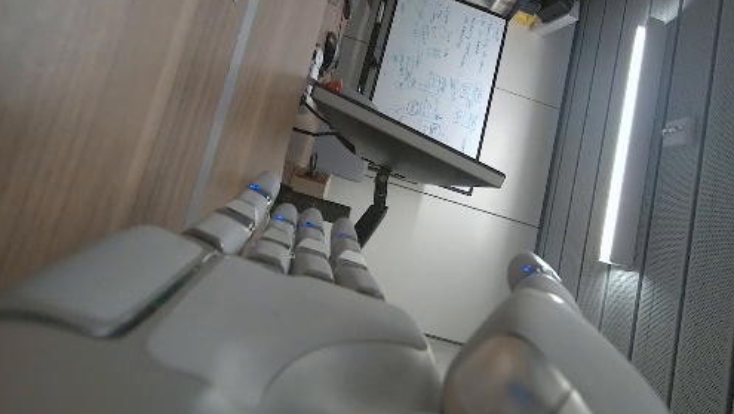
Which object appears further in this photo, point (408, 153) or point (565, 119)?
point (565, 119)

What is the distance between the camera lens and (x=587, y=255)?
1.805 metres

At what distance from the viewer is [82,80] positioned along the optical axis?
139 mm

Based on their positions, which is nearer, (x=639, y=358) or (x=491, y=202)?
(x=639, y=358)

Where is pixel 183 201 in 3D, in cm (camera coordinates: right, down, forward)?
(-13.2, -0.4, 24.5)

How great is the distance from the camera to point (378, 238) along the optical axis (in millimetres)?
2245

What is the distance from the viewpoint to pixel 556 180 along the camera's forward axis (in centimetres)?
219.3

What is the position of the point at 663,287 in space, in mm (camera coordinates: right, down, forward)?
(1294, 321, 1373)

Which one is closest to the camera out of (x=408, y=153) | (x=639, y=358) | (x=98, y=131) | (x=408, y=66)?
(x=98, y=131)

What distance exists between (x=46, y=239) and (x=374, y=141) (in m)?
0.493

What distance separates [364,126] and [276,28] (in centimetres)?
24.7

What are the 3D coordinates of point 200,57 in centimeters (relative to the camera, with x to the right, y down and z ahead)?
(-10.8, -9.1, 21.8)

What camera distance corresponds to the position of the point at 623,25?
1.871m

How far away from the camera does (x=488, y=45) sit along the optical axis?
1.973 meters

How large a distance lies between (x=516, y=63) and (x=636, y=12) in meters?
0.677

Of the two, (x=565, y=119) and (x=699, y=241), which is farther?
(x=565, y=119)

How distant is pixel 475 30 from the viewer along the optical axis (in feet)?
6.428

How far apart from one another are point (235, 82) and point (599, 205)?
2.087 m

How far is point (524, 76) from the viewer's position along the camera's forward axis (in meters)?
2.231

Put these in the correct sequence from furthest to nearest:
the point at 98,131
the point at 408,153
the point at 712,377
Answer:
the point at 712,377 > the point at 408,153 > the point at 98,131

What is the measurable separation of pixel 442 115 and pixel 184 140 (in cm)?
189.8

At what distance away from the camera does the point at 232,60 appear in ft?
0.857

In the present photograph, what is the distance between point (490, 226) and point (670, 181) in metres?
1.021
